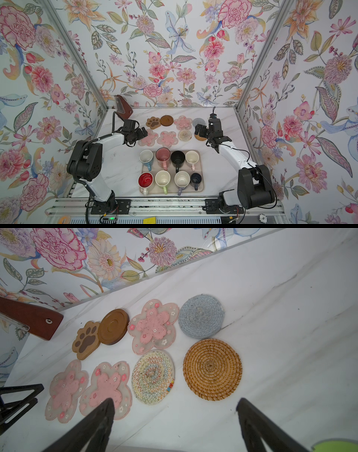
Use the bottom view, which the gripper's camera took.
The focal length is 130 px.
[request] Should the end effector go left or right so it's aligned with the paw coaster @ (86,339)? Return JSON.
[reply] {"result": "left"}
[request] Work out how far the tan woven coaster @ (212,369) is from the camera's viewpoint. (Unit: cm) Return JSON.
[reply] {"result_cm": 23.5}
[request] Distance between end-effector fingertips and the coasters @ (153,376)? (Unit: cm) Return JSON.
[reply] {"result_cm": 18.6}
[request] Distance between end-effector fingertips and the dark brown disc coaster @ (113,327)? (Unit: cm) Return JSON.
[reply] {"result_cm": 34.3}
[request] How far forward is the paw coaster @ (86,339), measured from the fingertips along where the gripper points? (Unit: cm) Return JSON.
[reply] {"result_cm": 29.4}
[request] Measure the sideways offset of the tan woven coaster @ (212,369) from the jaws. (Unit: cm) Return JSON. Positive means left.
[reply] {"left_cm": -7.3}
